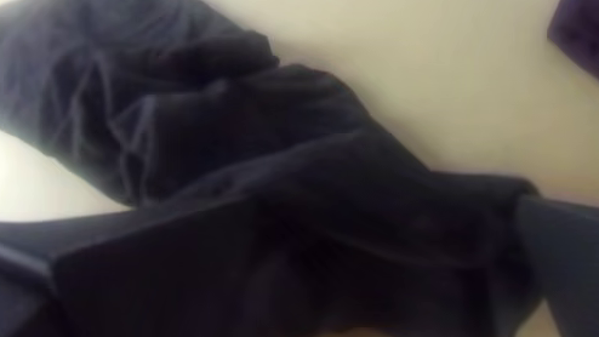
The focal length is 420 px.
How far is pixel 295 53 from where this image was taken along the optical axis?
1.049ft

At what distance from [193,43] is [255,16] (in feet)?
0.252

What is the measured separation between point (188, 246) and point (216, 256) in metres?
0.013

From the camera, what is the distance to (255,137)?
242 millimetres

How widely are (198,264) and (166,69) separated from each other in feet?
0.775

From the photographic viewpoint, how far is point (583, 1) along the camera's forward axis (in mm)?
262

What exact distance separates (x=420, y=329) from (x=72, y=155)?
26.7 cm

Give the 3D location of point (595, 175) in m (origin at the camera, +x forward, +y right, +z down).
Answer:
(0.230, 0.197, 0.012)

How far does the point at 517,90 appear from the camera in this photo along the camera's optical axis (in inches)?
10.86

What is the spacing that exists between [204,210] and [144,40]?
297 mm

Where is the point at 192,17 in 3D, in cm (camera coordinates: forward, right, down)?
(33.8, -9.8, -12.6)

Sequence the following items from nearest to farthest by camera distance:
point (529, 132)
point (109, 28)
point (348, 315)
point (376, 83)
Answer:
point (348, 315)
point (529, 132)
point (376, 83)
point (109, 28)

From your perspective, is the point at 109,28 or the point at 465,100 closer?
the point at 465,100

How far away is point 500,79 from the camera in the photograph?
11.14 inches

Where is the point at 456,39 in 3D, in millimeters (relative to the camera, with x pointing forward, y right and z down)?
(310, 126, -104)

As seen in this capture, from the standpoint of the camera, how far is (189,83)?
289 millimetres

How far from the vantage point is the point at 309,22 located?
13.31 inches

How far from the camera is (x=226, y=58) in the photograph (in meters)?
0.294

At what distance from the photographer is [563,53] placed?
0.946 feet

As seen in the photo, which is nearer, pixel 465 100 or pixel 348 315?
pixel 348 315

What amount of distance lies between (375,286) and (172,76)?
20.6cm

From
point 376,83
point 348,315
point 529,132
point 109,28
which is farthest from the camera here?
point 109,28

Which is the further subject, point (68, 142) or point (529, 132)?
point (68, 142)
